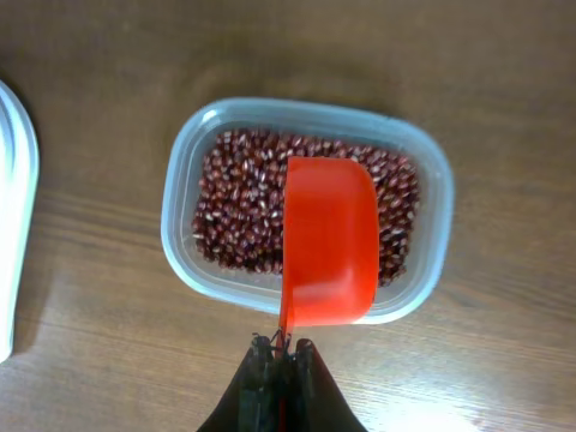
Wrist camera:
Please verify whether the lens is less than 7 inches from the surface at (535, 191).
no
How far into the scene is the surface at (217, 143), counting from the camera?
24.4 centimetres
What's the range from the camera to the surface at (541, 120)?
28.3 centimetres
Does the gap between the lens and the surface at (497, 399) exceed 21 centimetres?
yes
